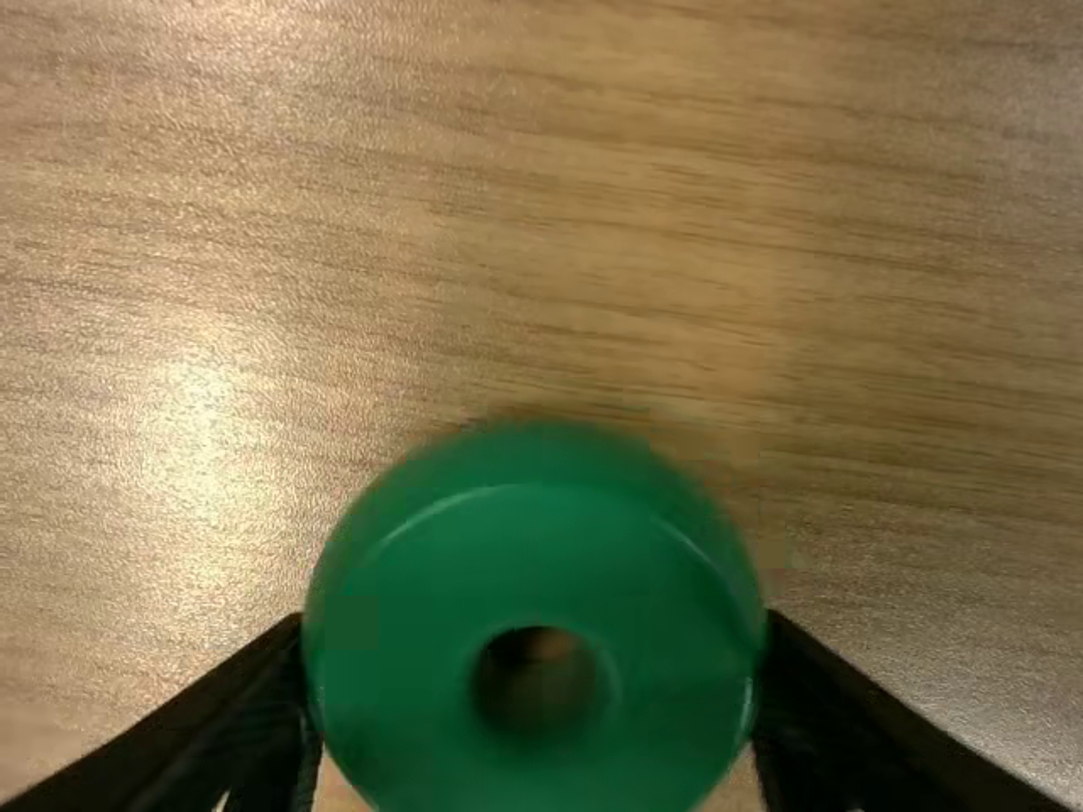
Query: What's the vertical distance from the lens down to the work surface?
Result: 3.4 inches
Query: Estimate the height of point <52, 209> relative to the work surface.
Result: 0.0 inches
